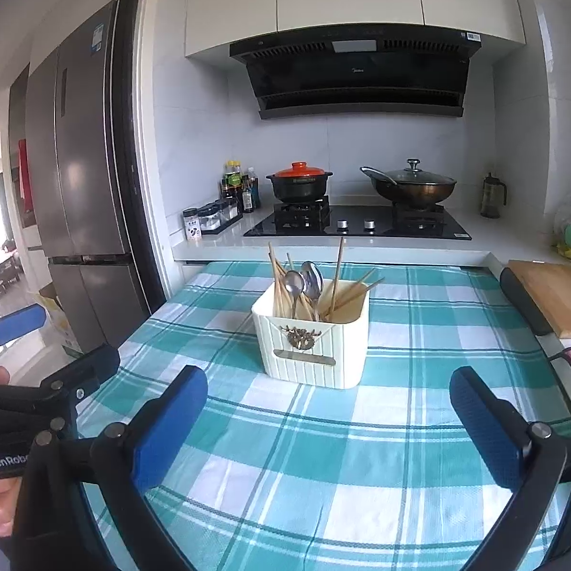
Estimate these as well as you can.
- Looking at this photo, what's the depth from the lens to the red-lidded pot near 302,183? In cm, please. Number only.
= 101.8
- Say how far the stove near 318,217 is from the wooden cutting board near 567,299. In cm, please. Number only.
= 85.5
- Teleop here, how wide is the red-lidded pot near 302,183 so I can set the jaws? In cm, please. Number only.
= 20.6
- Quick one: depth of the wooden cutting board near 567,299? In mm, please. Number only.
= 462
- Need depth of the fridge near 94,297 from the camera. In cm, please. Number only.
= 106.0
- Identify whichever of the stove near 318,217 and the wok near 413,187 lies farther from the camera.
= stove
